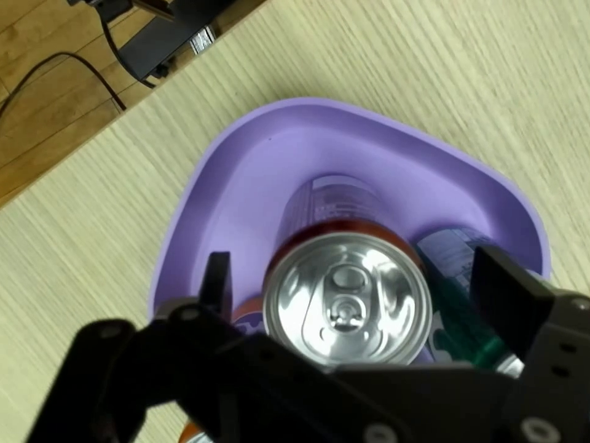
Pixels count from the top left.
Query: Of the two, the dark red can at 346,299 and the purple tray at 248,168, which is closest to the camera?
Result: The dark red can
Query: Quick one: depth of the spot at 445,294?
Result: About 19.8 centimeters
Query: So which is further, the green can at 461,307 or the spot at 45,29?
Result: The spot at 45,29
